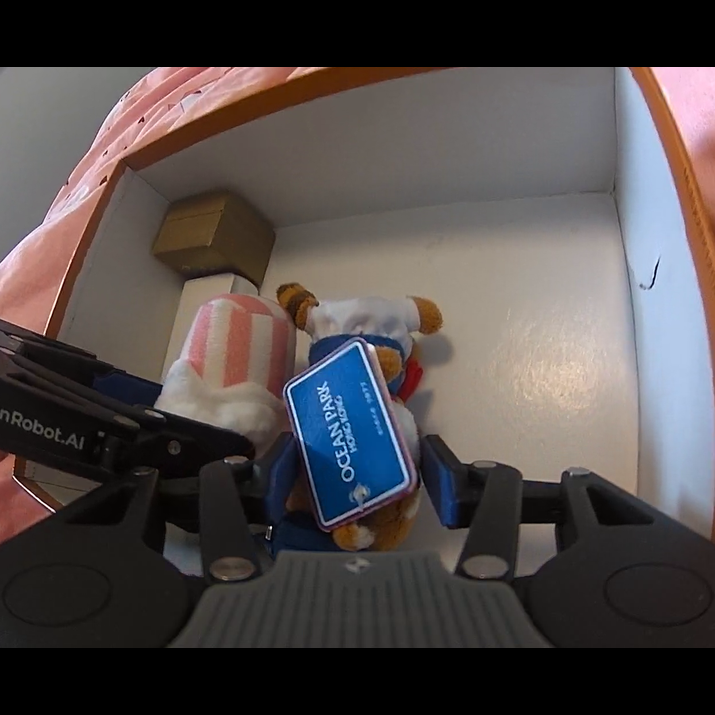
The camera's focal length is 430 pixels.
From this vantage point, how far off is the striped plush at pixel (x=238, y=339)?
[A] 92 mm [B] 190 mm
[B] 190 mm
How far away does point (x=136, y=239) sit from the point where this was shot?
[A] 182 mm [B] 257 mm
[B] 257 mm
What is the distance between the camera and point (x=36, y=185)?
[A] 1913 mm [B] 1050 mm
[B] 1050 mm
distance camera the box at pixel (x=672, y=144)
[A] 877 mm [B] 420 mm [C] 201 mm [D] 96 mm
[D] 96 mm
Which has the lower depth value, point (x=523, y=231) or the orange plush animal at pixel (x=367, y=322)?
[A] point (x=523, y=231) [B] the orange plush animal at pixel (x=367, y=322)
[B] the orange plush animal at pixel (x=367, y=322)
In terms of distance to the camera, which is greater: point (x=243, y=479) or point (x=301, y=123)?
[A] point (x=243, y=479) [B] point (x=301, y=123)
[B] point (x=301, y=123)
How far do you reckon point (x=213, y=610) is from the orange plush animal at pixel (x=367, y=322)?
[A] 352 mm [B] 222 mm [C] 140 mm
[C] 140 mm
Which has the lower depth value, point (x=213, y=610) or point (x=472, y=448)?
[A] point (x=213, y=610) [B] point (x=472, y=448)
[A] point (x=213, y=610)
